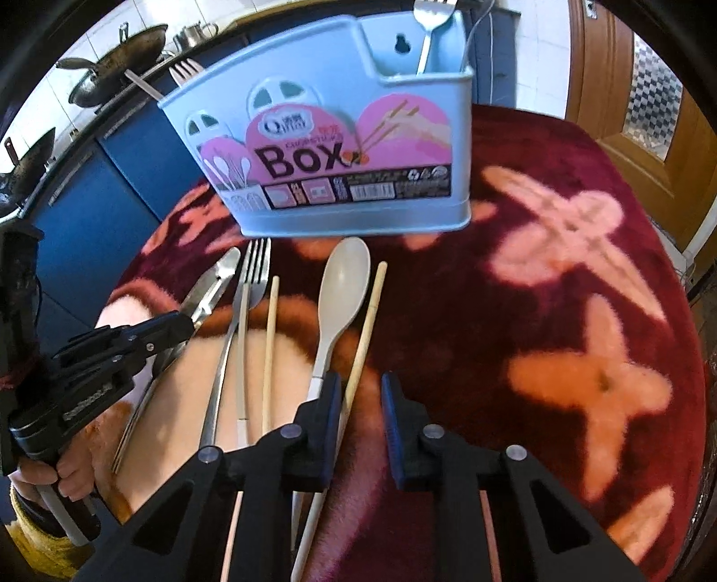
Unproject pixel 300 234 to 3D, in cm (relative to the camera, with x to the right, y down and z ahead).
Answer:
(-4.3, -5.7, 19.4)

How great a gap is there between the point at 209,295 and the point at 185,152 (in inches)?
20.25

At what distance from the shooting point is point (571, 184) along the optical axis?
17.0cm

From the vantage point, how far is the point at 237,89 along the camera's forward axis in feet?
0.33

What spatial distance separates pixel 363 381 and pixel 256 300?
8.8 centimetres

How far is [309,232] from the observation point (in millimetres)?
192

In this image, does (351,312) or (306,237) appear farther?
(306,237)

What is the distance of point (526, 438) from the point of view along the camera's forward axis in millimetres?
94

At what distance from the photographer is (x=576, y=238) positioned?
5.61 inches

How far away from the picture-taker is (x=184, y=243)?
24.1 cm

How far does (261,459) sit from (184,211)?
34.4 cm

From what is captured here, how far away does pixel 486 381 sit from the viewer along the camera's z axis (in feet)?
0.37

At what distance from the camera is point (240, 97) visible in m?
0.10

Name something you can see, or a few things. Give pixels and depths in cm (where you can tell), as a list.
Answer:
- plush red blanket (559, 313): 11.9 cm
- fork (427, 27)
- light-blue plastic holder (323, 148): 13.1 cm

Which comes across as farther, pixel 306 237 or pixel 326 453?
pixel 306 237

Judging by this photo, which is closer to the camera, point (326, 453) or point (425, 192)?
point (326, 453)

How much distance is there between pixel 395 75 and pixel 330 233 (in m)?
0.12

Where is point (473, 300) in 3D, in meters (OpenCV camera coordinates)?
(0.060, -0.005, 0.136)
